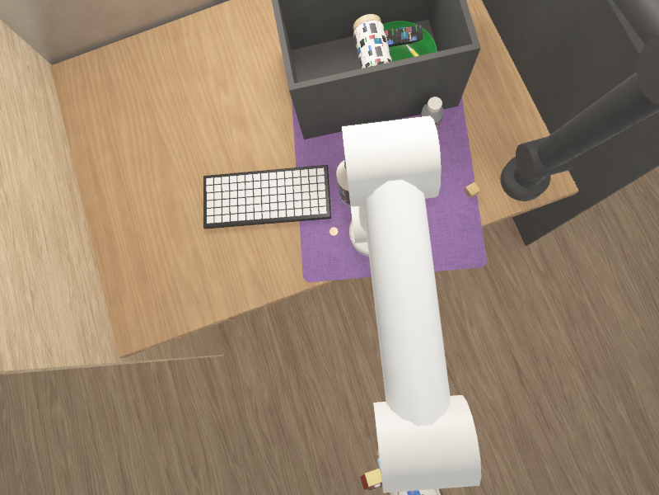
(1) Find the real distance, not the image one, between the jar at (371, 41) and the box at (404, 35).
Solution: About 107 millimetres
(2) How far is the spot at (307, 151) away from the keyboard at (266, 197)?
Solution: About 153 millimetres
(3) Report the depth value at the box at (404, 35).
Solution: About 1030 millimetres
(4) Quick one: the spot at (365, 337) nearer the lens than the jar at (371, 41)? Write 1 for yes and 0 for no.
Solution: 0
